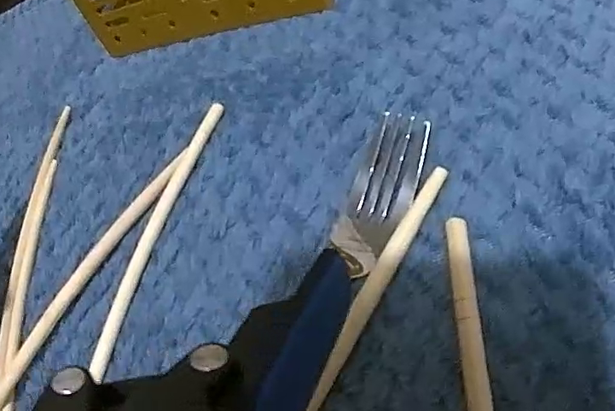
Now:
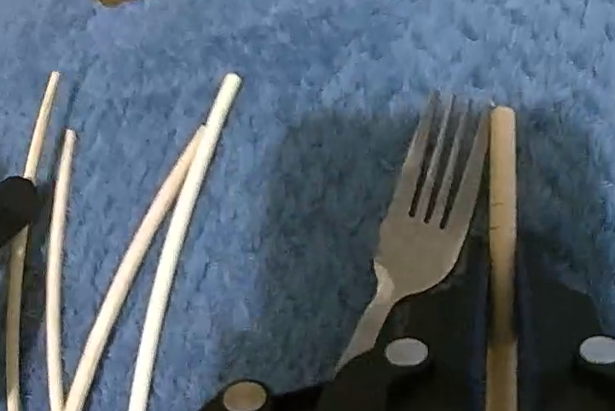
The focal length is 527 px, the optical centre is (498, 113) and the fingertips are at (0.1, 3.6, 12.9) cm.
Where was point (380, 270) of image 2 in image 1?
[325, 248]
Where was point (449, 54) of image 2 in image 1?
[394, 87]
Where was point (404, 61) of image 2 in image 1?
[358, 93]
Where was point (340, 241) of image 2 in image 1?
[292, 227]
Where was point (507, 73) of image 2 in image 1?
[438, 99]
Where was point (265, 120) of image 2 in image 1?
[241, 138]
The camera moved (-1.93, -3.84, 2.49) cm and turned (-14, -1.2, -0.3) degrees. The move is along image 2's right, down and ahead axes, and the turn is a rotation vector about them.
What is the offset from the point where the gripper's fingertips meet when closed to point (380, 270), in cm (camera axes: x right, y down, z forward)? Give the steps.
In image 1: (325, 248)
Lens distortion: large, but it mostly cancels out here
Corrected for the turn = (325, 248) rotated by (14, 1.2, 0.3) degrees = (342, 115)
Parallax in y = 115 - 270 = -155 px
Pixels from centre = 115 - 113 = 2 px
Depth = (focal length · move down - pixels from centre · move ahead) / parallax = (527 · (-3.84) - 2 · 2.49) / (-155) = (-2023.68 - 4.98) / (-155) = -2028.66 / (-155) = 13.1 cm
Right of the camera ≈ -3.1 cm
Down from the camera ≈ 4.1 cm
From the fingertips = (right, down, depth) - fingertips = (-3.1, 4.1, 13.1) - (0.1, 3.6, 12.9) = (-3.2, 0.5, 0.2) cm
If I closed now, would that point be between the fingertips? maybe
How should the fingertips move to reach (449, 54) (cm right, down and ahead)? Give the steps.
In image 1: (394, 87)
Lens distortion: small
Corrected for the turn = (394, 87) rotated by (14, 1.2, 0.3) degrees = (402, -47)
Parallax in y = -47 - 54 = -101 px
Pixels from centre = -47 - 113 = -160 px
Depth = (focal length · move down - pixels from centre · move ahead) / parallax = (527 · (-3.84) - (-160) · 2.49) / (-101) = (-2023.68 - (-398.4)) / (-101) = -1625.28 / (-101) = 16.1 cm
Right of the camera = (x - centre x) · depth / focal length = (449 - 498) · 16.1 / 527 = -1.5 cm
Down from the camera = (y - centre y) · depth / focal length = (54 - 113) · 16.1 / 527 = -1.8 cm
From the fingertips = (right, down, depth) - fingertips = (-1.5, -1.8, 16.1) - (0.1, 3.6, 12.9) = (-1.6, -5.4, 3.2) cm
If I closed now, would that point be between the fingertips? no
